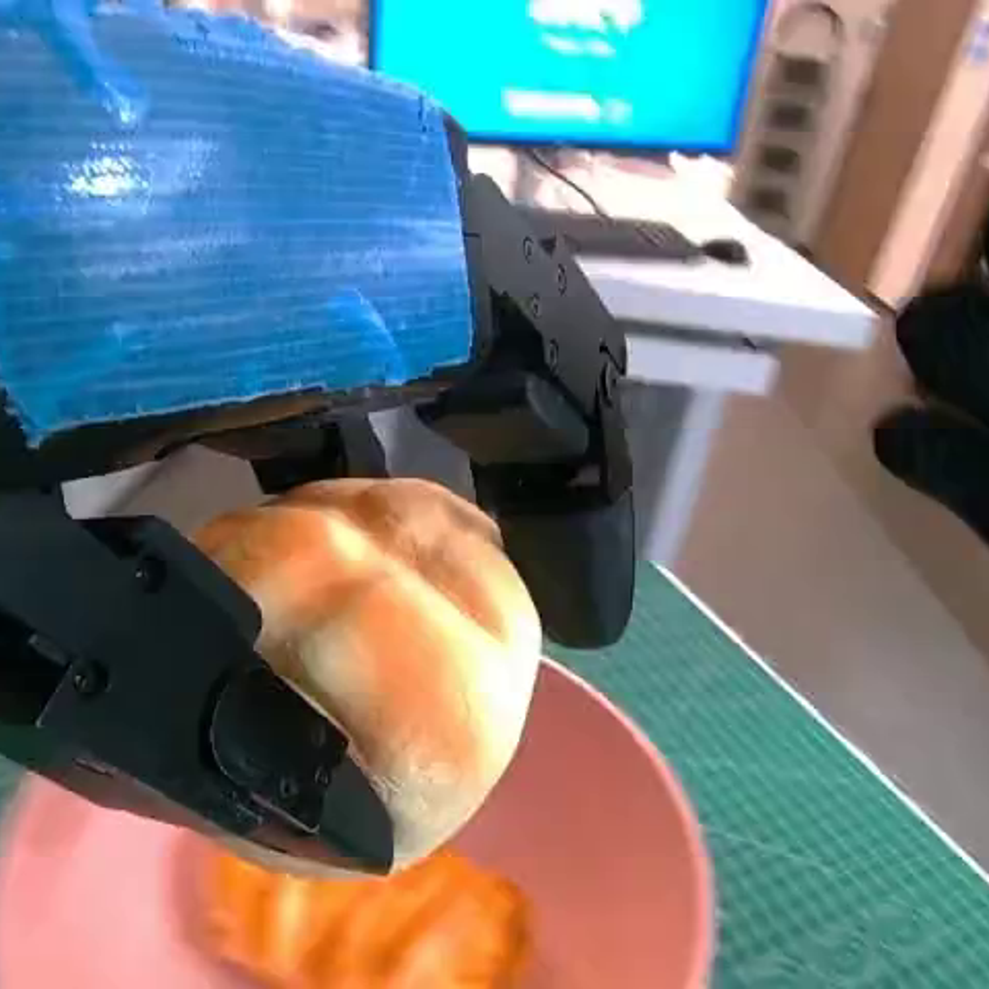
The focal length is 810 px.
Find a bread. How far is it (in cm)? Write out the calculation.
Position in the image: (441, 926)
Edge pixels: (196, 919), (526, 919)
Size in pixels = 526 - 196 = 330 px
Physical size ~ 10.5 cm
Depth = focal length * physical size / size in pixels = 810 * 10.5 / 330 = 25.8 cm
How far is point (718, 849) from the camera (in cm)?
35.2
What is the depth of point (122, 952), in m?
0.223
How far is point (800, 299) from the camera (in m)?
1.064
